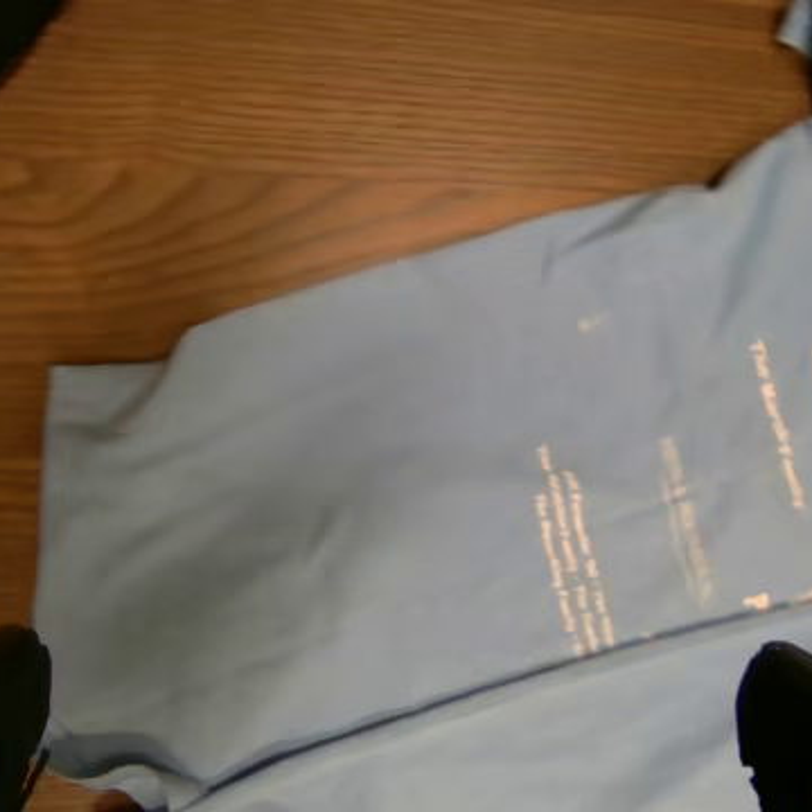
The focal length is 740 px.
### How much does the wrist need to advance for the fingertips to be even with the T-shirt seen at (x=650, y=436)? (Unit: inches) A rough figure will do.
9 in in the pointing direction.

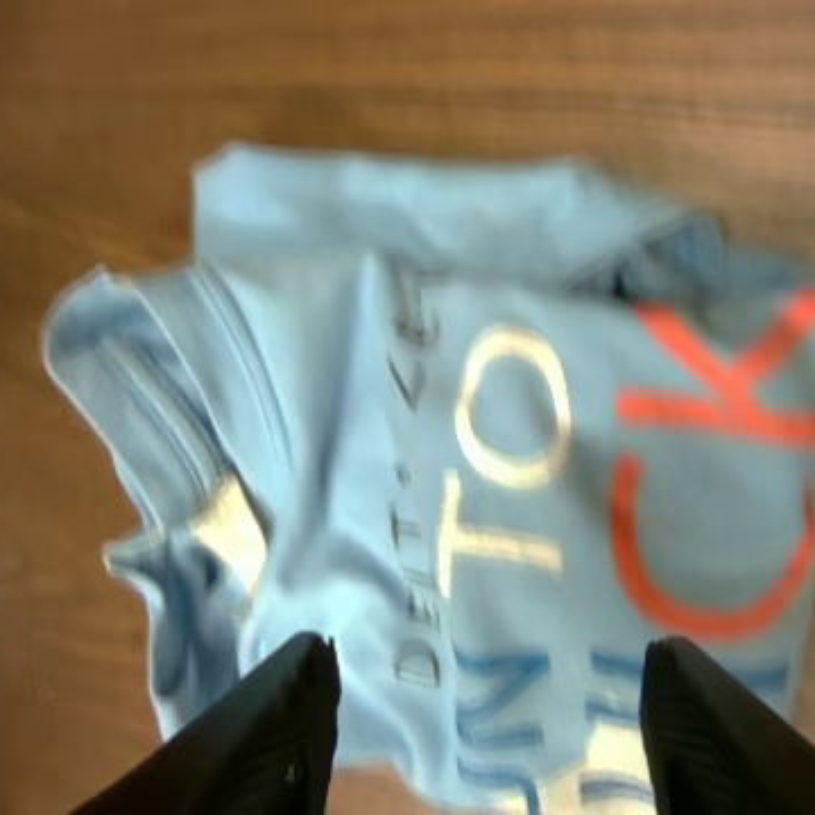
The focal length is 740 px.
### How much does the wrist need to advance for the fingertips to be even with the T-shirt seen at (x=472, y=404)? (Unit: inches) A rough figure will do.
4 in in the pointing direction.

